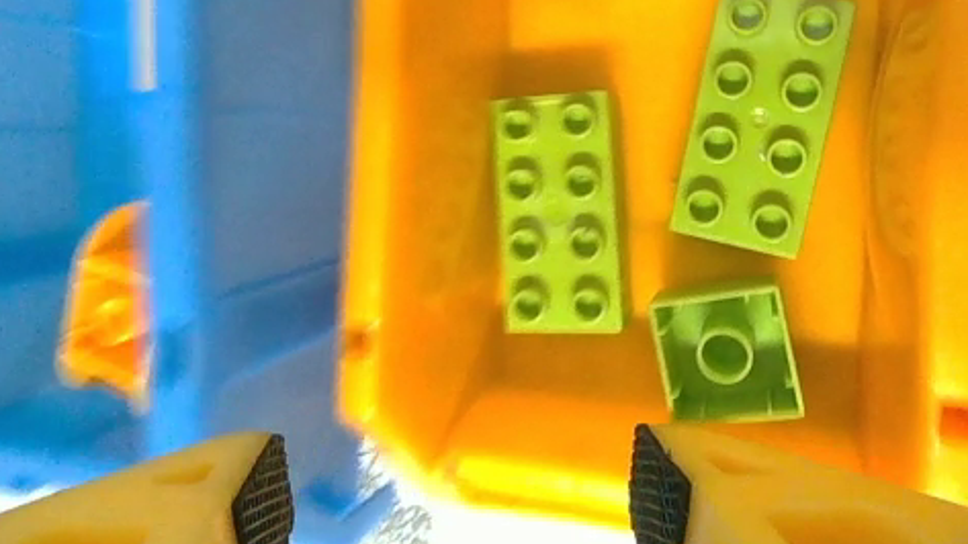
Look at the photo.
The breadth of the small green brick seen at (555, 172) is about 3.1 centimeters.
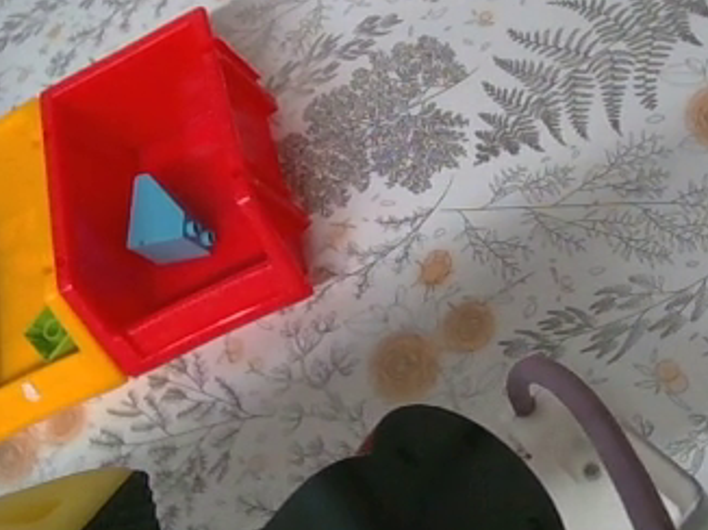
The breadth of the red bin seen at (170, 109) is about 13.4 centimeters.
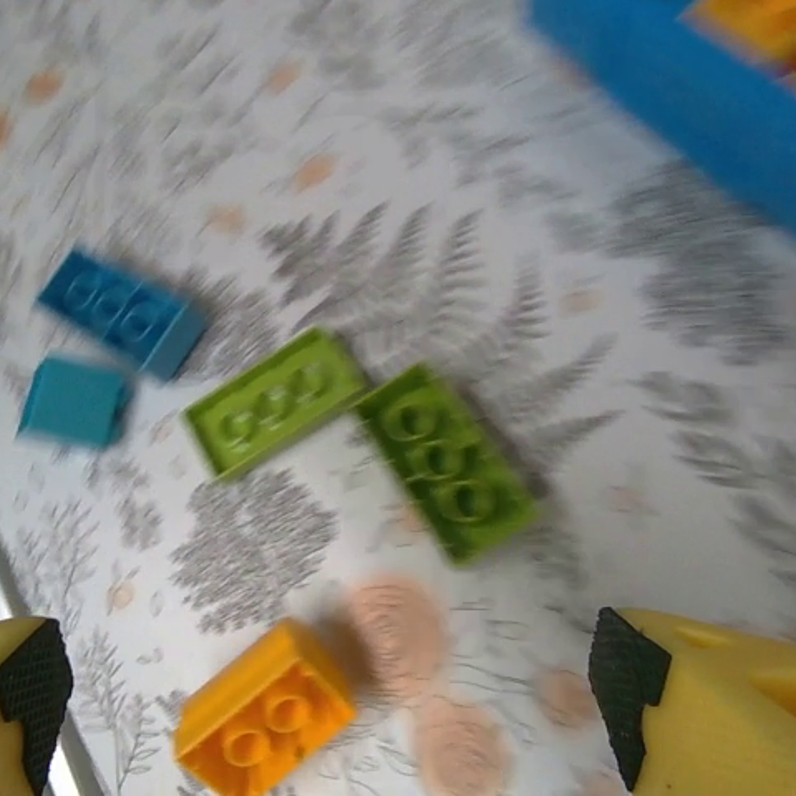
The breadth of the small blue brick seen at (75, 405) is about 3.7 centimeters.
